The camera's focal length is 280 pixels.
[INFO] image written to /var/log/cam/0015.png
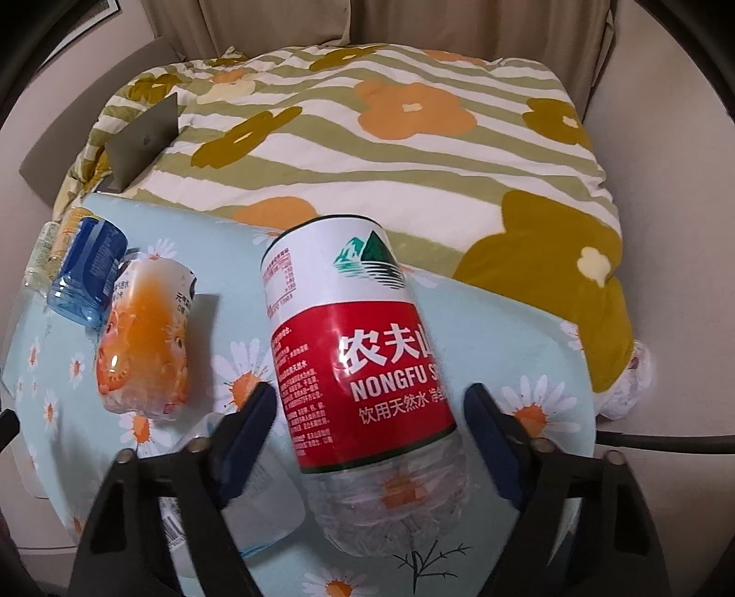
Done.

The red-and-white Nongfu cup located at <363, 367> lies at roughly 8.5 centimeters from the camera.
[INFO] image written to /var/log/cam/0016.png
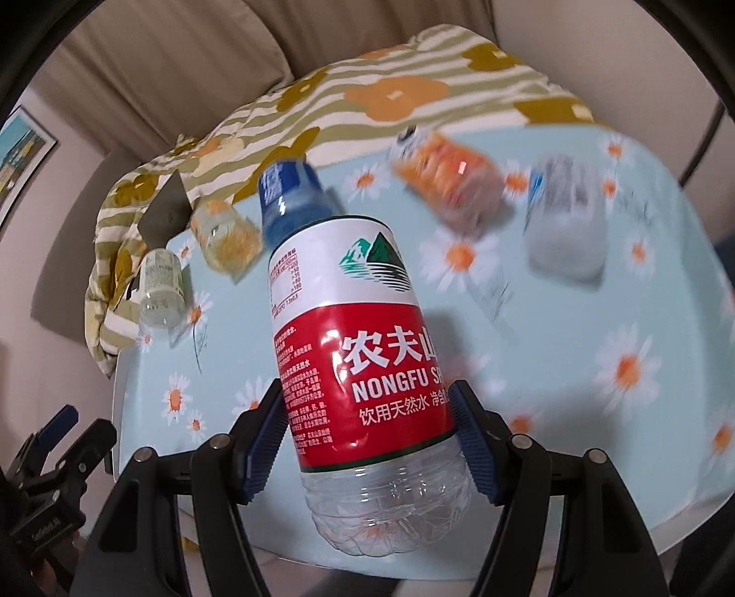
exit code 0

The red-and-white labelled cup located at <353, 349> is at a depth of 8.9 centimeters.
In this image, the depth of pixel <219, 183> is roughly 77.0 centimeters.
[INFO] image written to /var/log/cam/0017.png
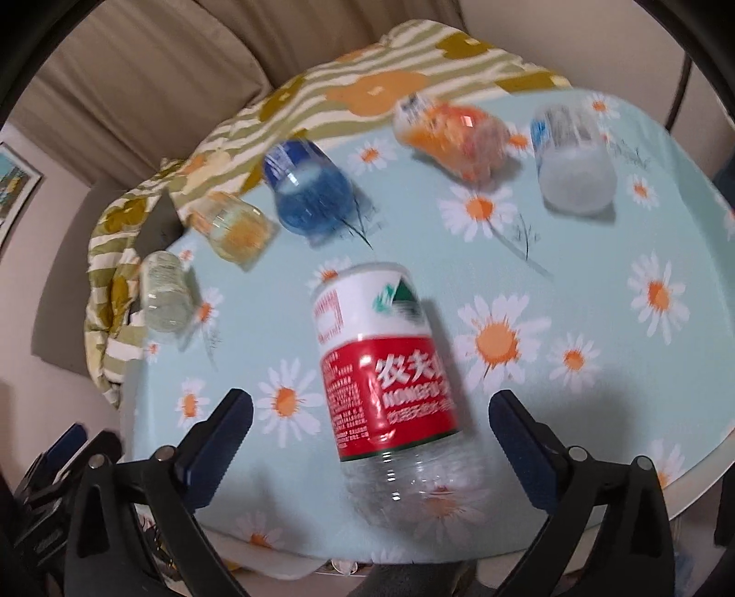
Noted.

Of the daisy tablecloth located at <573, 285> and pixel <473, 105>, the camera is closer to the daisy tablecloth located at <573, 285>.
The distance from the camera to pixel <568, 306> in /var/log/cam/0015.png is 20.6 centimeters.
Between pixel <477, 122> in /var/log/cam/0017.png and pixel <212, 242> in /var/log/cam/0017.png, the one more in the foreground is pixel <477, 122> in /var/log/cam/0017.png.
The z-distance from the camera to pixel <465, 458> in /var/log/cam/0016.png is 8.7 centimeters.
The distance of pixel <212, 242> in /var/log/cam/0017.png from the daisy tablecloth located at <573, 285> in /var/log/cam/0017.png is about 29.9 centimeters.
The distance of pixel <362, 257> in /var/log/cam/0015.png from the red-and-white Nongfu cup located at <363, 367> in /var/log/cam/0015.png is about 4.0 centimeters.
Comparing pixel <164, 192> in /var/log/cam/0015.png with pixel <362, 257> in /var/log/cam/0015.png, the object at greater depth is pixel <164, 192> in /var/log/cam/0015.png.
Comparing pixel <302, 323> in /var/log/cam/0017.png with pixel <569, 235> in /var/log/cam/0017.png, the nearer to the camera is pixel <569, 235> in /var/log/cam/0017.png.
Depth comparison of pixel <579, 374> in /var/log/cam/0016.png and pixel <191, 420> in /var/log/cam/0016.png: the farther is pixel <191, 420> in /var/log/cam/0016.png.
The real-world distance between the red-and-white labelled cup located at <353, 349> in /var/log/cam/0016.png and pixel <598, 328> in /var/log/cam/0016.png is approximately 17.4 centimeters.
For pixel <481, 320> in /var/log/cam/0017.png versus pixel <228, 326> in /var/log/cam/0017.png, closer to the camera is pixel <481, 320> in /var/log/cam/0017.png.
